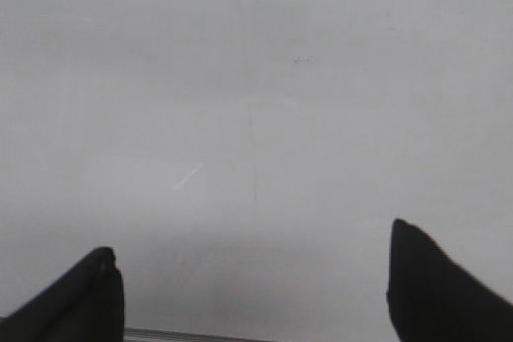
- How much more forward travel do the fingers need to be level with the whiteboard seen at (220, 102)?
A: 177.0 centimeters B: 84.8 centimeters C: 40.7 centimeters D: 19.5 centimeters
- D
- In this wrist-cam shot, is the whiteboard on the left or the right side of the fingers?
A: left B: right
- A
